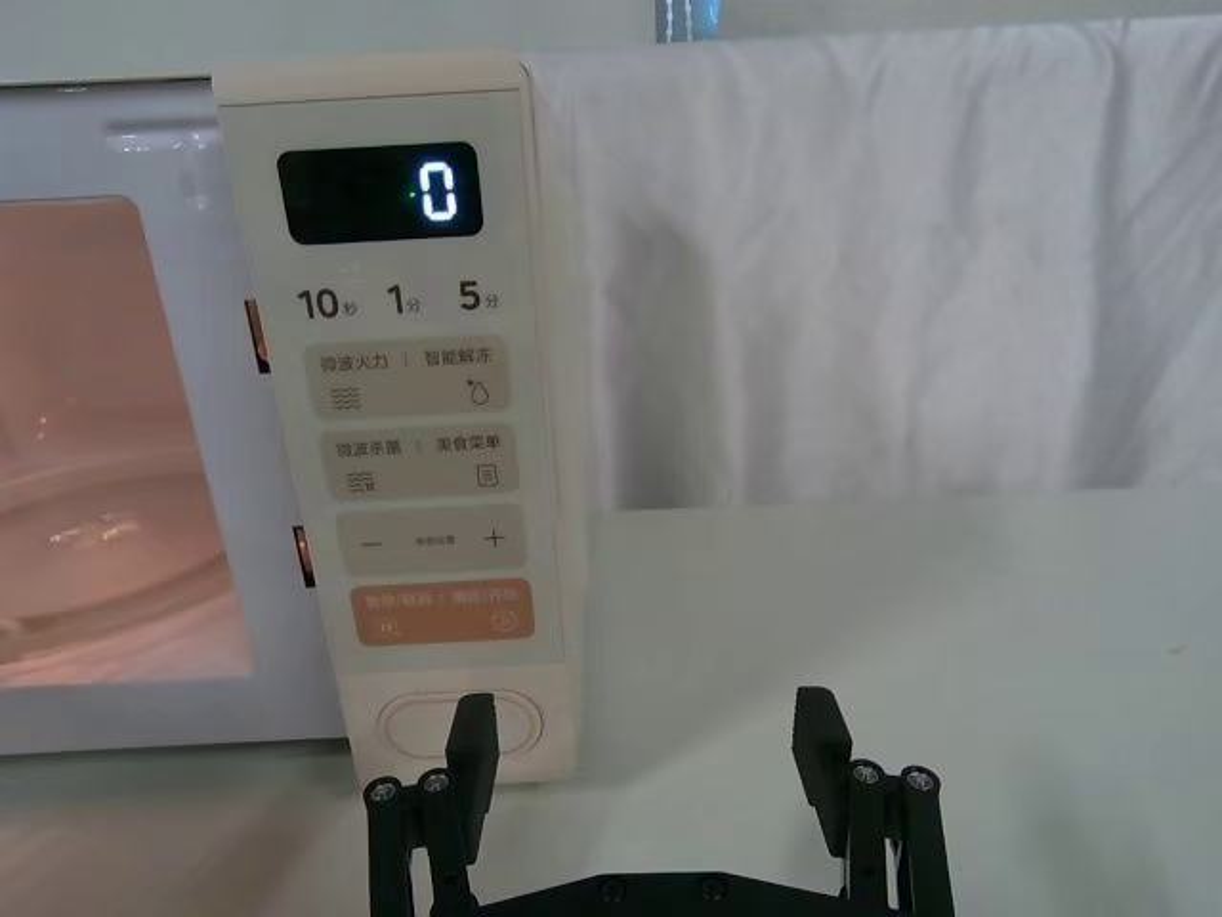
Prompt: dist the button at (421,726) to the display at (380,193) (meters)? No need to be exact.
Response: approx 0.18 m

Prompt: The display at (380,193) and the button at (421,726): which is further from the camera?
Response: My answer is the button.

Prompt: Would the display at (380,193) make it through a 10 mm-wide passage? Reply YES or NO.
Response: NO

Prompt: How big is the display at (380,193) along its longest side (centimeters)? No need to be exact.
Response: About 5 cm.

